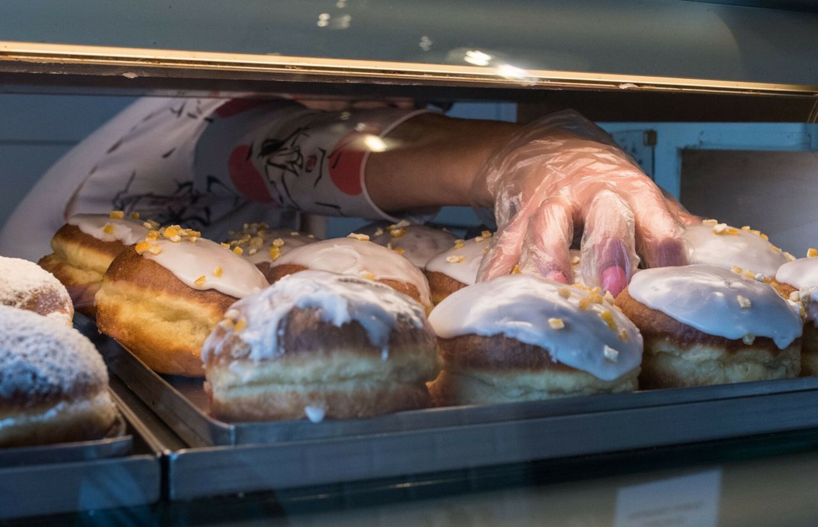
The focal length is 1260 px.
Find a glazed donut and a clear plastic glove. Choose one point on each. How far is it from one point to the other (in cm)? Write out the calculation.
Glazed donut: pixel (320, 351), depth ≈ 47.9 cm
Clear plastic glove: pixel (574, 202), depth ≈ 64.2 cm
Offset across the image ≈ 13.4 cm
Depth offset = 64.2 - 47.9 = 16.3 cm
Distance = sqrt(offset across the image^2 + depth offset^2) = sqrt(13.4^2 + 16.3^2) = 21.1 cm
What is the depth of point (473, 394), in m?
0.518
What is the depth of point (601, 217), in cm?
61.8
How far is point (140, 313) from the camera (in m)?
0.584
